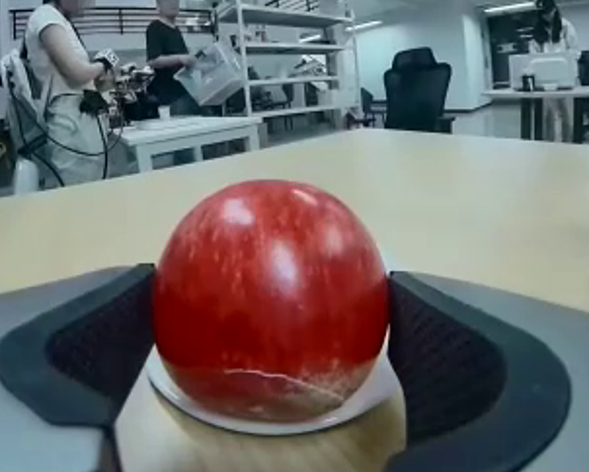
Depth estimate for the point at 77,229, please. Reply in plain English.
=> Roughly 0.284 m from the viewpoint.
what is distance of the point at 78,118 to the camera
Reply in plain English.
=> Roughly 0.904 m from the viewpoint.
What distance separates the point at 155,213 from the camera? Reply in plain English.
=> Somewhere near 0.321 m.
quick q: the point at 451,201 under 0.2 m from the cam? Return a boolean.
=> false
